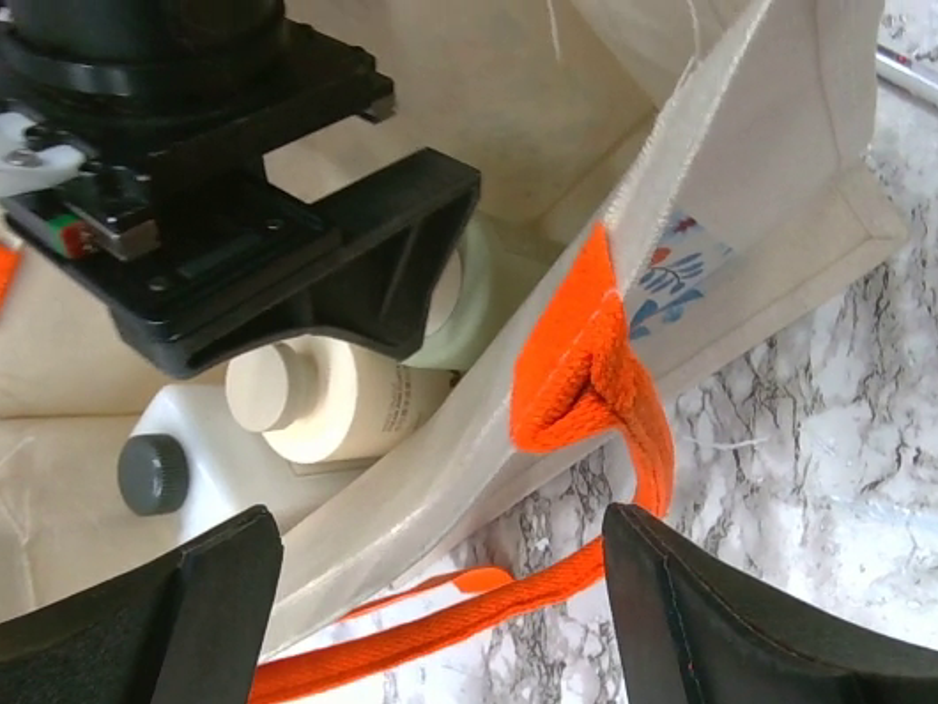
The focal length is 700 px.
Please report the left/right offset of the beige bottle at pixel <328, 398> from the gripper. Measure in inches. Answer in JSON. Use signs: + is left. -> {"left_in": 2.1}
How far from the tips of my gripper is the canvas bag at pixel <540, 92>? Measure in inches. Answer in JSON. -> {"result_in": 8.4}
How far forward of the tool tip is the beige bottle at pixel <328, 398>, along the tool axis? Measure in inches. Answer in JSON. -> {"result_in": 4.8}
